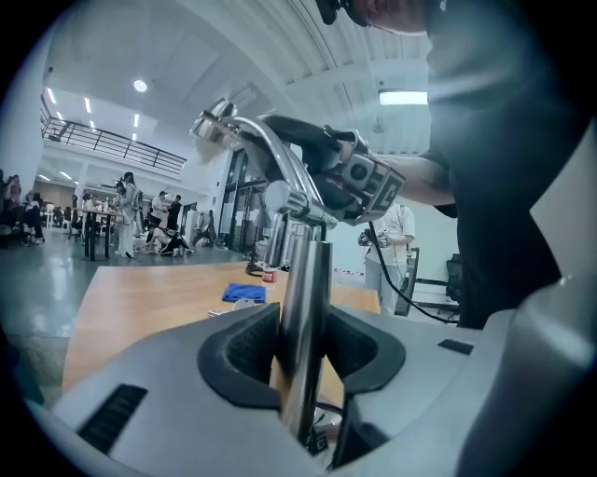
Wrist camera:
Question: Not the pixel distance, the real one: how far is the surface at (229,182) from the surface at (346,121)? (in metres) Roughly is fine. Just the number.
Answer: 5.20

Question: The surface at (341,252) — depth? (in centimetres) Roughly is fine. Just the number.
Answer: 285

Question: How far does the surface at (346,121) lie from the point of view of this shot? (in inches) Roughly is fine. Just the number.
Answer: 69

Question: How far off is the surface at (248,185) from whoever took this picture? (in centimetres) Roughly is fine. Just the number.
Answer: 483

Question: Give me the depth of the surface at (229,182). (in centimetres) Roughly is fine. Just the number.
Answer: 537

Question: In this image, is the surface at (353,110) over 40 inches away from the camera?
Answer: Yes

